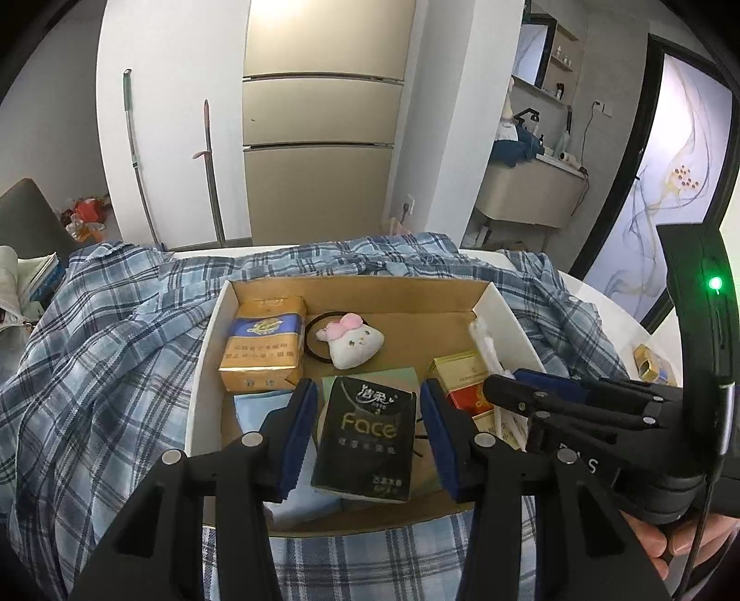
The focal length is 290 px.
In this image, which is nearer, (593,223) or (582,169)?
(582,169)

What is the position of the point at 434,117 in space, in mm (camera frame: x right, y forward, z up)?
(282, 1019, 861)

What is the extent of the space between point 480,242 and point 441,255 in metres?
1.751

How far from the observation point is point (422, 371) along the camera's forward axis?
22.1 centimetres

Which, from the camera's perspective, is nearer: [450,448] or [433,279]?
[450,448]

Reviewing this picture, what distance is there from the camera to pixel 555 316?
0.250 metres

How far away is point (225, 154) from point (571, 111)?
2.220m

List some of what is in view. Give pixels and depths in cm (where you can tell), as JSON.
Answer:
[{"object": "pink bow", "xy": [337, 330], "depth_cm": 20.7}, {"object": "shallow cardboard box", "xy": [217, 323], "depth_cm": 18.0}, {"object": "pale blue pack", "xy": [259, 411]}, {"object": "blue plaid shirt", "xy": [101, 351]}, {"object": "black Face tissue pack", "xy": [365, 438], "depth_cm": 13.0}]

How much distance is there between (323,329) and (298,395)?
0.398ft

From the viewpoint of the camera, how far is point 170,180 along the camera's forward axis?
1096 mm

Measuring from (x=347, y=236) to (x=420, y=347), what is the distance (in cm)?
94.9

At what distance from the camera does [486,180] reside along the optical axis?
1.215 m

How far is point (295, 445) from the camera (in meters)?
0.083

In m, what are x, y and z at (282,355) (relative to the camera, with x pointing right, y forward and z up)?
(-0.055, 0.170, -0.027)

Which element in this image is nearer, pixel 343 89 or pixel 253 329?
pixel 253 329

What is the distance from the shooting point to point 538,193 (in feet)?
3.995

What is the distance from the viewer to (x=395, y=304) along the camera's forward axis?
0.837 ft

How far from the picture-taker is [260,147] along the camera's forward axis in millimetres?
778
